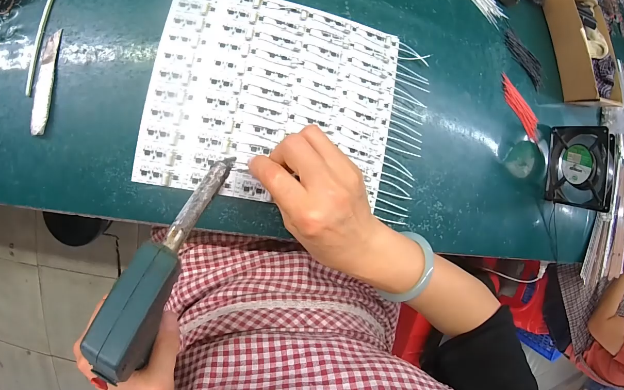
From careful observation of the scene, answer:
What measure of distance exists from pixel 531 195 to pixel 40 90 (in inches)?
24.95

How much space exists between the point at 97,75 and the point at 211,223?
0.176 m

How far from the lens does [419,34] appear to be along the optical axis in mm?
323

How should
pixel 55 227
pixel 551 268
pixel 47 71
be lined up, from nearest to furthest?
pixel 47 71 → pixel 55 227 → pixel 551 268

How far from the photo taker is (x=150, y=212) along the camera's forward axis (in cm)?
25.7

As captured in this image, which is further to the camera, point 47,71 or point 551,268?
point 551,268

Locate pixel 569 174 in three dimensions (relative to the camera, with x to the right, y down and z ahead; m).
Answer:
(0.405, -0.039, 0.375)

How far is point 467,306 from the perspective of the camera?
0.288 metres

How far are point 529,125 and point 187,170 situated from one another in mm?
461

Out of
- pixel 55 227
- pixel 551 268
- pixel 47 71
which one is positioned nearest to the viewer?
pixel 47 71

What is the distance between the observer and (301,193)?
222mm

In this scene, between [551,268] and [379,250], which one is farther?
[551,268]

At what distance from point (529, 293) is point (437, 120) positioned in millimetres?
1604

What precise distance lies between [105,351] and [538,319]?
1.327 m

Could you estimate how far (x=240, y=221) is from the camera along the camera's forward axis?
0.281 m

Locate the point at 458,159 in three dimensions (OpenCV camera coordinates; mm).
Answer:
(176, -44, 352)

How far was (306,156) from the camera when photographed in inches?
8.74

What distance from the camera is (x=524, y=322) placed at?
0.974 metres

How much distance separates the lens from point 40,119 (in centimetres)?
20.2

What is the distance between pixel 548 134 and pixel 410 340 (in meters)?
0.518

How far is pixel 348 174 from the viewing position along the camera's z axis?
0.231 meters

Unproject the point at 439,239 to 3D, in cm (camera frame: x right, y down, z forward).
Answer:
(15.1, 4.9, 35.3)
